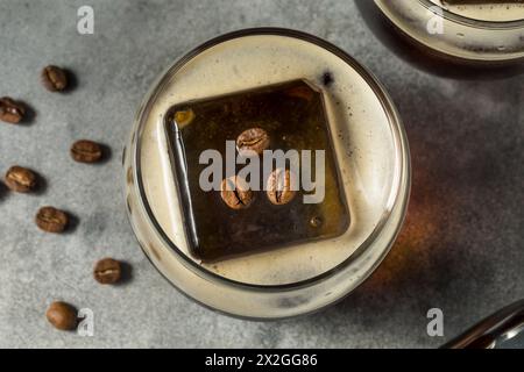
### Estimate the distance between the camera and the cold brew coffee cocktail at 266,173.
36.1 centimetres

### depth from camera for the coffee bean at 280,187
35.5 centimetres

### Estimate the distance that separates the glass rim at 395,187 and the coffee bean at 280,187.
3.8 centimetres

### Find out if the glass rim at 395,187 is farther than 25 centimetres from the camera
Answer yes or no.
yes

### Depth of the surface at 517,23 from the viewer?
37.4 centimetres

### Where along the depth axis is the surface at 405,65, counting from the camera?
41.6 centimetres

